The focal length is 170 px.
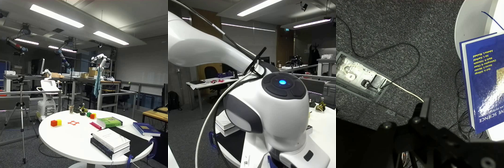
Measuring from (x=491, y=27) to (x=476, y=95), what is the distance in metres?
0.163

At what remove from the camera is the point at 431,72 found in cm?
111.4

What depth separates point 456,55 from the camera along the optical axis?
1.107m

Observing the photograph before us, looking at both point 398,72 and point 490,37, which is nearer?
point 490,37

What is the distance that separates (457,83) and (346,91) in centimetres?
69.4

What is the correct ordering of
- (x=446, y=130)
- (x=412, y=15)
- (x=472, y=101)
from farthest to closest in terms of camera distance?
(x=412, y=15)
(x=472, y=101)
(x=446, y=130)

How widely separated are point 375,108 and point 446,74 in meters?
0.511

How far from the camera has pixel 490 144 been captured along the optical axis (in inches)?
3.53

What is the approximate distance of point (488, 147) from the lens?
3.44 inches

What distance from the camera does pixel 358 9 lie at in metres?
0.923

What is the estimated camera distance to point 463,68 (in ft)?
1.229

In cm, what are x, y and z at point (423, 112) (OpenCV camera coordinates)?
(0.3, 2.1, 12.7)

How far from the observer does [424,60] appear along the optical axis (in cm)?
108.1

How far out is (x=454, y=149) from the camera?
8.0 cm

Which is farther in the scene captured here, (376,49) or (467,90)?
(376,49)

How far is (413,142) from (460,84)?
1.117m

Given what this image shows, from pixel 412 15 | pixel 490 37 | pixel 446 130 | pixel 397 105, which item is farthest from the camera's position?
pixel 397 105

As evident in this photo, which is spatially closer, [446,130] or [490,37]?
[446,130]

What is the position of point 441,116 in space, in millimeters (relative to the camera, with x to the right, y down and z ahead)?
(165, 242, 1247)

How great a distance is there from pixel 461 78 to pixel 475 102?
2.613 feet

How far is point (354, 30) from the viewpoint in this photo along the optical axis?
957 millimetres

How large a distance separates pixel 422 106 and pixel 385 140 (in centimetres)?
4.8

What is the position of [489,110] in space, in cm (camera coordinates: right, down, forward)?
(18.2, 6.9, 42.3)
